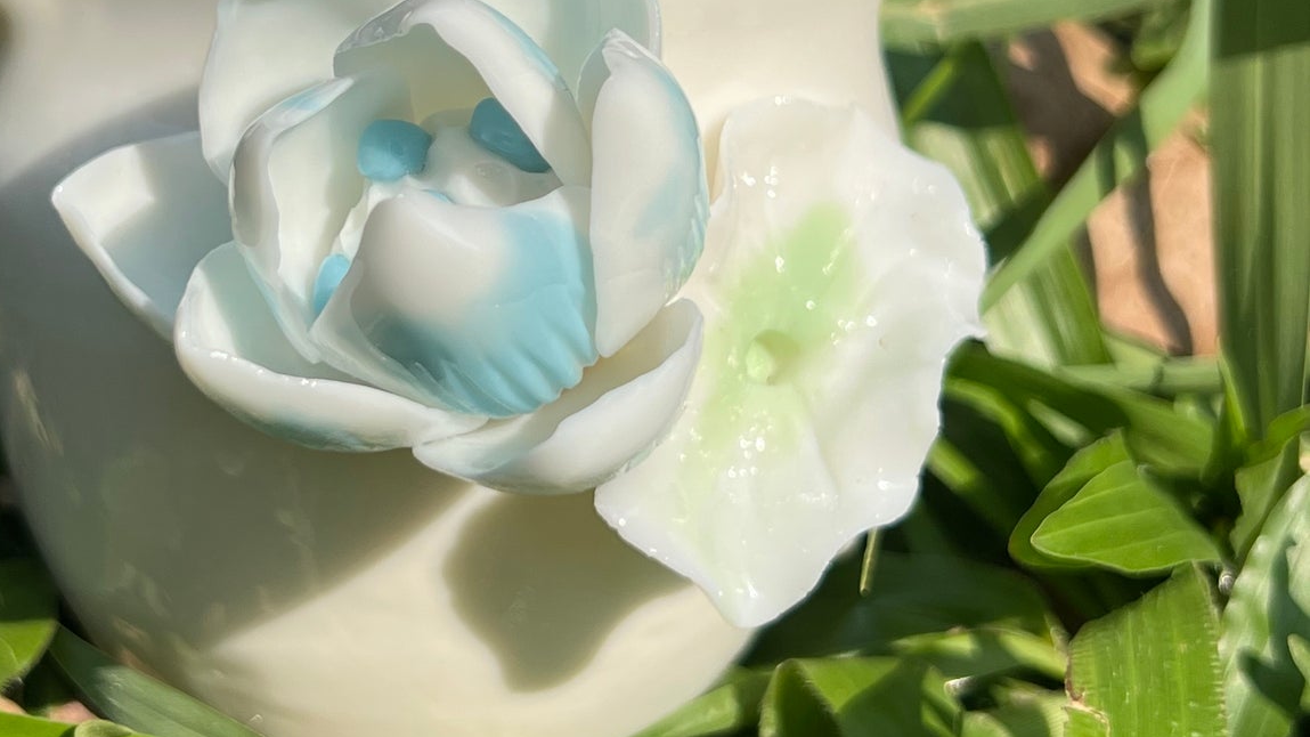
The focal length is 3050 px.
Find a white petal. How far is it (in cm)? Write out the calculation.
Position in the image: (807, 355)
Endpoints: (729, 614), (873, 122)
Size in pixels = √((873 − 729)² + (614 − 122)²) = 513 px
Real size ≈ 3.8 cm
Distance from the camera = focal length × real size / size in pixels = 3050 × 3.8 / 513 = 22.6 cm
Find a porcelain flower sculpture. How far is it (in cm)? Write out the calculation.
Position in the image: (548, 256)
Endpoints: (120, 151), (937, 401)
Size in pixels = √((937 − 120)² + (401 − 151)²) = 854 px
Real size ≈ 6.1 cm
Distance from the camera = focal length × real size / size in pixels = 3050 × 6.1 / 854 = 21.8 cm
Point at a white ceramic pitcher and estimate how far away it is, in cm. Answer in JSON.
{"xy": [124, 61], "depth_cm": 23.6}
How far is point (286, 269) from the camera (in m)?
0.217
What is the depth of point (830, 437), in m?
0.227
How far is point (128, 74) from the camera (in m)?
0.236
